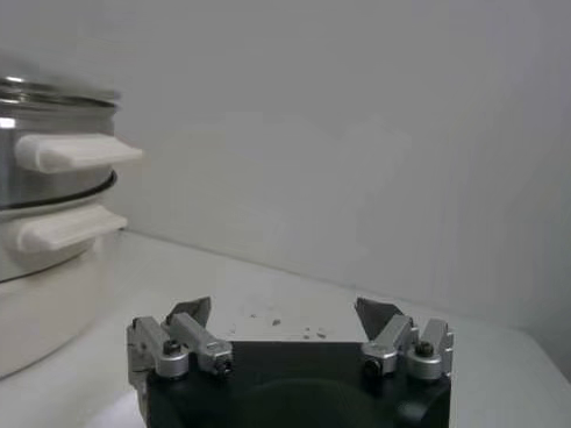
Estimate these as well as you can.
Measured in 3D, the distance from the spot at (133, 304) to the spot at (80, 320) is 0.084 m.
The estimated depth of the spot at (223, 334) from the camera is 0.416 m.
The nearer to the camera, of the spot at (391, 58) and the spot at (364, 412), is the spot at (364, 412).
The spot at (227, 227) is at a depth of 0.608 m.
